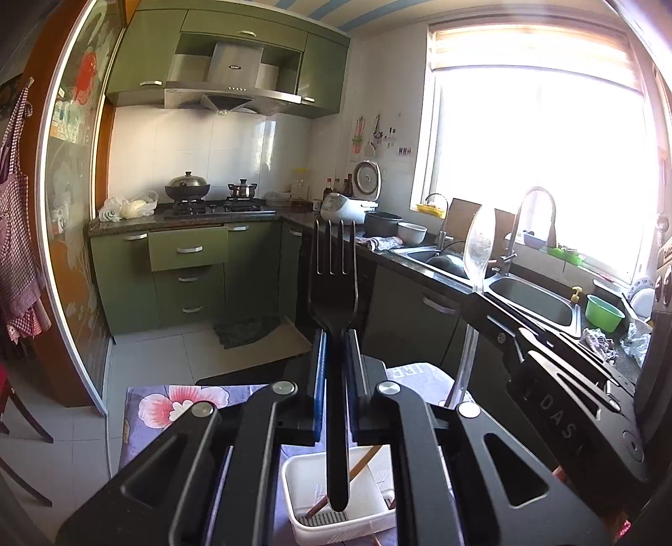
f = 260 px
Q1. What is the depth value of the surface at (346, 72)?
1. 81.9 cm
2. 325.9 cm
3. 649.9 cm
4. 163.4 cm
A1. 4

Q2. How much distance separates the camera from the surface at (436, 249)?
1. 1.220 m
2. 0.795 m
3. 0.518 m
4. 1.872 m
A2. 1

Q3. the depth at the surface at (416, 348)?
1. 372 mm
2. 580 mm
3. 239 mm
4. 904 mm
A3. 4

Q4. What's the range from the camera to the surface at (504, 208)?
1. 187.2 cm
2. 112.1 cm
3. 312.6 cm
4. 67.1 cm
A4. 2

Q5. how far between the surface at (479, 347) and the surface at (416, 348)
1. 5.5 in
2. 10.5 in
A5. 2

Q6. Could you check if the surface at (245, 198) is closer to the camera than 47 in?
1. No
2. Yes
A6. 1

